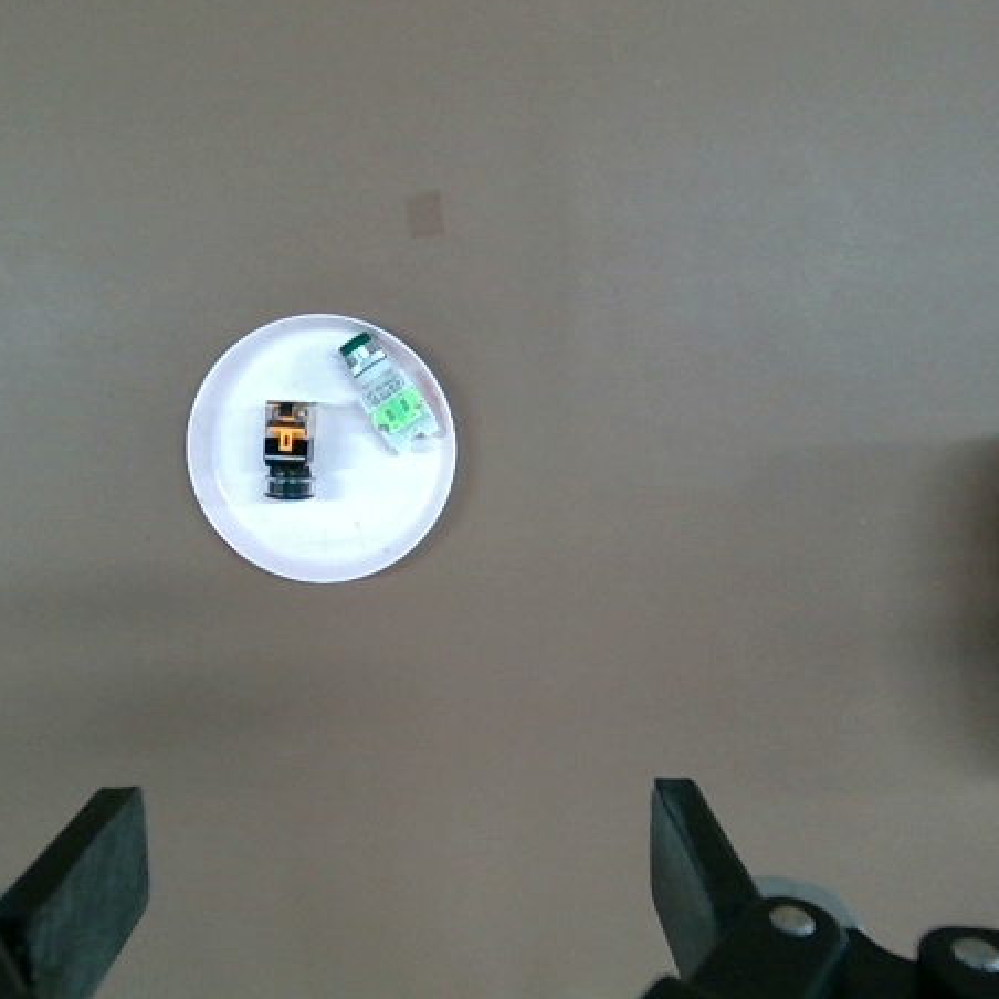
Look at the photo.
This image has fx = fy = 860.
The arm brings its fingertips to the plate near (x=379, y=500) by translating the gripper five centimetres to the left, one centimetre up and forty-five centimetres forward.
